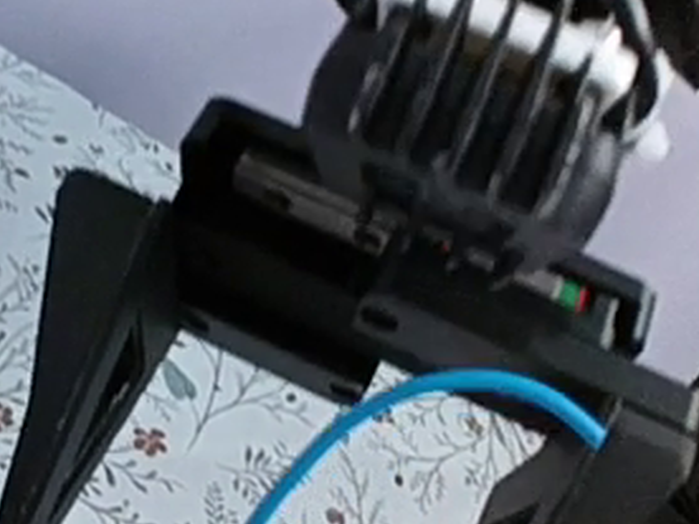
[INFO] camera range to the point at 196,289 (cm): 20.2
[INFO] farther target (the point at 335,16, the point at 257,289): point at 335,16
[INFO] the point at 439,305 distance from viewpoint (cm): 16.0
[INFO] the point at 87,120 to the point at 77,122 straight line (cm): 1.2
[INFO] less depth (the point at 77,122 vs the point at 667,479): point at 667,479
[INFO] depth reading for the point at 87,120 (cm): 59.3
